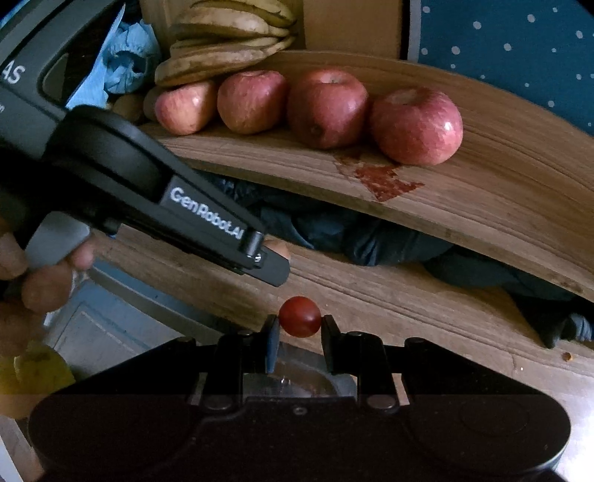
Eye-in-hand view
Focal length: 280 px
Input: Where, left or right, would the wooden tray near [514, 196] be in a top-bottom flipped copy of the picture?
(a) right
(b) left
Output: (a) right
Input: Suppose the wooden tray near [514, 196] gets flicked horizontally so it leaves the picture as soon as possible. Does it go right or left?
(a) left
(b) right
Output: (b) right
